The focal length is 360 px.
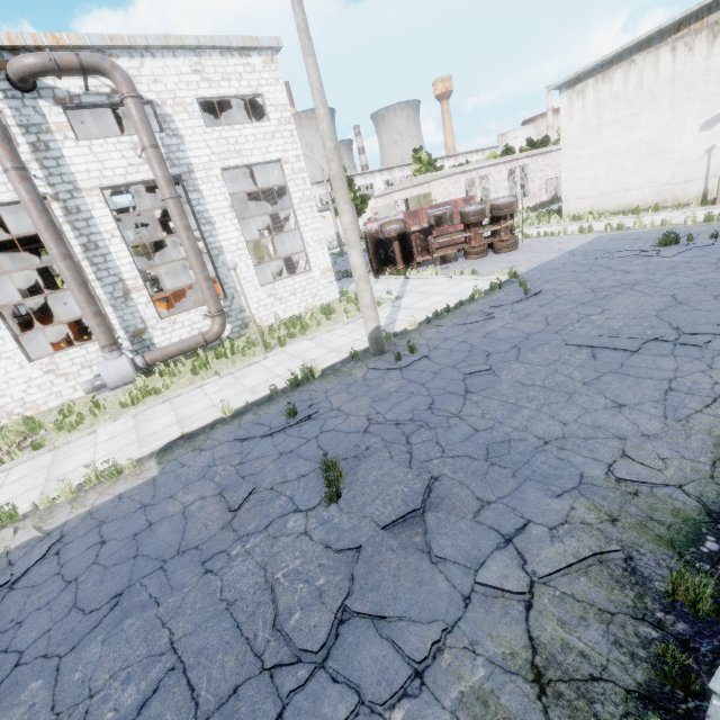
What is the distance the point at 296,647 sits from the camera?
3.78m

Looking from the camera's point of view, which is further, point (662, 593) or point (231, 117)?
point (231, 117)

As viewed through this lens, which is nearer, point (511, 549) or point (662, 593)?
point (662, 593)

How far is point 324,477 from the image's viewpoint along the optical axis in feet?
18.9

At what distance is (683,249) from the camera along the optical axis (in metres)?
12.9

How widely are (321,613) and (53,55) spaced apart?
54.2 feet

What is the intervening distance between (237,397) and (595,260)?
1443cm

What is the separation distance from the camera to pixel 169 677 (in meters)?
3.81

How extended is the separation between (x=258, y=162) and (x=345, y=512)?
15.9m

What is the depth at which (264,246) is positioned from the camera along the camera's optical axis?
98.5ft

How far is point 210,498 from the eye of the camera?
6.37 meters

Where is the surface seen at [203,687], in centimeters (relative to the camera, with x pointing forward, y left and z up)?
(364, 159, -332)

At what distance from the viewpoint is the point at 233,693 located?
3.53 m

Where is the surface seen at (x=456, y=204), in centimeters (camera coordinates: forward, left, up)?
(2455, -656, 1062)

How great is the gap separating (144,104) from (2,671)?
16.5 m

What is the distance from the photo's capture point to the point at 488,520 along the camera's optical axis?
183 inches

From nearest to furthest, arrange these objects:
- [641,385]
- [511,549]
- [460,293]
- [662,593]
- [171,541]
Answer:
[662,593], [511,549], [171,541], [641,385], [460,293]

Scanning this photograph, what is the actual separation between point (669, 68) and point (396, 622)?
2741cm

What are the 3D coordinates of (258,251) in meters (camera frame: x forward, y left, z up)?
(29.00, 8.20, 8.75)

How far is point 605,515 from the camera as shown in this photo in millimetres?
4312

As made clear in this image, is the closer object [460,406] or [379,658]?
[379,658]

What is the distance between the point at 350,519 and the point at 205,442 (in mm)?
4639

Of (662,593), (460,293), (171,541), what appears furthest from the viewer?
(460,293)
